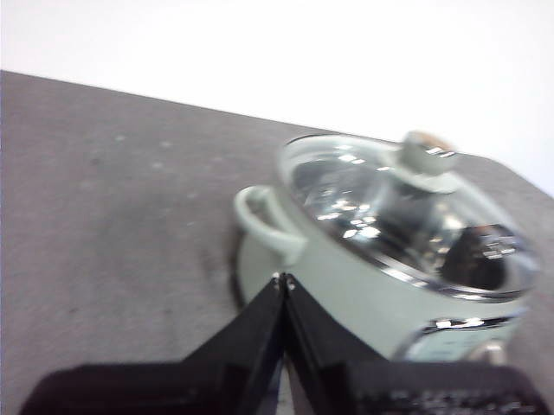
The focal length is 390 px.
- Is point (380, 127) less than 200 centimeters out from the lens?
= yep
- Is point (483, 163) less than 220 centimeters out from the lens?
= yep
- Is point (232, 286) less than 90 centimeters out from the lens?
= yep
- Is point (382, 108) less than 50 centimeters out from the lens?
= nope
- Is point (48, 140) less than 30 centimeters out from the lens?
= nope
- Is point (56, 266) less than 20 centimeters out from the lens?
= nope
